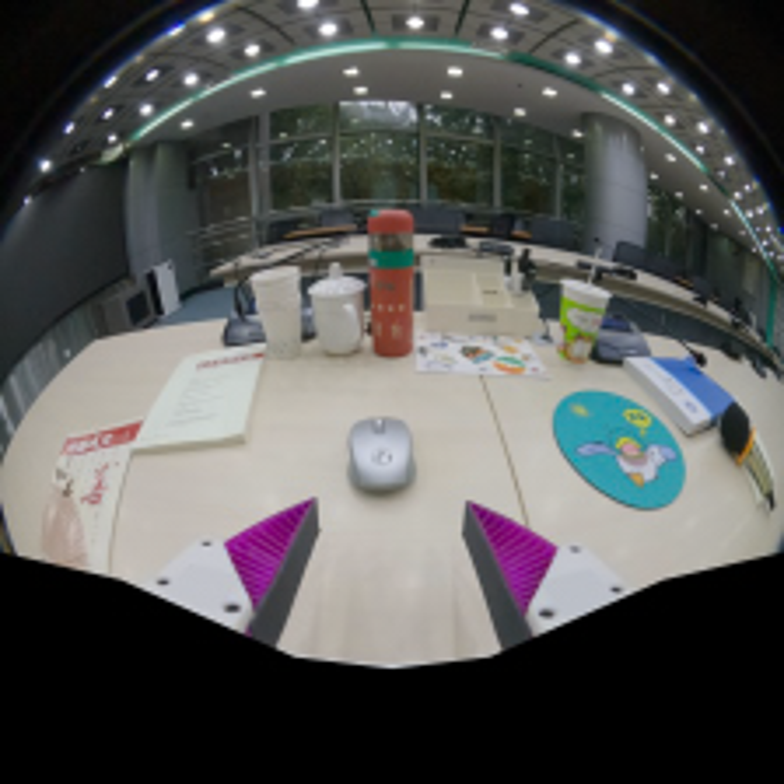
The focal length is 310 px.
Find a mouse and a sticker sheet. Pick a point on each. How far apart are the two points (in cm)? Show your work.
Mouse: at (379, 446), depth ≈ 27.8 cm
Sticker sheet: at (435, 351), depth ≈ 49.7 cm
Offset across the image ≈ 14.2 cm
Depth offset = 49.7 - 27.8 = 21.9 cm
Total distance = sqrt(offset across the image^2 + depth offset^2) = sqrt(14.2^2 + 21.9^2) = 26.1 cm
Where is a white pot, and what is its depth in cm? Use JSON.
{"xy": [337, 299], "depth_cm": 41.9}
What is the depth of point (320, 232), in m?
3.03
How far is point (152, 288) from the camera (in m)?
3.06
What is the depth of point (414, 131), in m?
3.58
